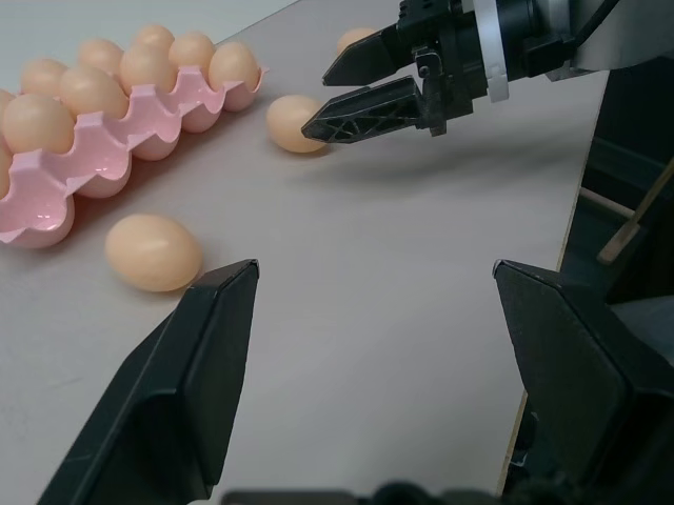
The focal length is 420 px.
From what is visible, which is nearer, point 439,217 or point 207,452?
point 207,452

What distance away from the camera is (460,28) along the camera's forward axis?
212 mm

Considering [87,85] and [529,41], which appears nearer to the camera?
[529,41]

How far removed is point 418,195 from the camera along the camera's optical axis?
0.887 ft

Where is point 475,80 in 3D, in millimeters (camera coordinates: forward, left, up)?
(220, -74, 94)

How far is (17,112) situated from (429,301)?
0.886 feet

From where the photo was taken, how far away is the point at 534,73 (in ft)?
0.713

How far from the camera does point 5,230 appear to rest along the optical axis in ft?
0.737

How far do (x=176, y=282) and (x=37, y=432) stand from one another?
0.271ft

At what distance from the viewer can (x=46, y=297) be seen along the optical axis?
0.213 meters

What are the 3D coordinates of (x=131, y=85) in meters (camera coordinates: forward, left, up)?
(0.304, 0.153, 0.126)

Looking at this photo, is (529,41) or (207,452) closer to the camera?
(207,452)

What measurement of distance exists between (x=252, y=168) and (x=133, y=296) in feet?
0.400

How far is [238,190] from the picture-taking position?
27.4cm

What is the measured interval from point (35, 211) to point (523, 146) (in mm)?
328

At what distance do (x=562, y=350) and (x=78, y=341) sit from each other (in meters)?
0.206

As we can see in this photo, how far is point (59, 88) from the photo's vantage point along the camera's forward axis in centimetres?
27.7

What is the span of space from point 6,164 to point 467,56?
267 millimetres

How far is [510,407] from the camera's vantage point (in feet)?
0.565

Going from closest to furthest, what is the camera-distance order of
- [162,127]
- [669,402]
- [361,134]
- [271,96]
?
[669,402] → [361,134] → [162,127] → [271,96]

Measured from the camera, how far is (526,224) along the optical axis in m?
0.250

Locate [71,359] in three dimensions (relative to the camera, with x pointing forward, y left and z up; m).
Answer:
(0.189, 0.123, -0.048)

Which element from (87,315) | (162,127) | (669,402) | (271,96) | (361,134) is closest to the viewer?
(669,402)
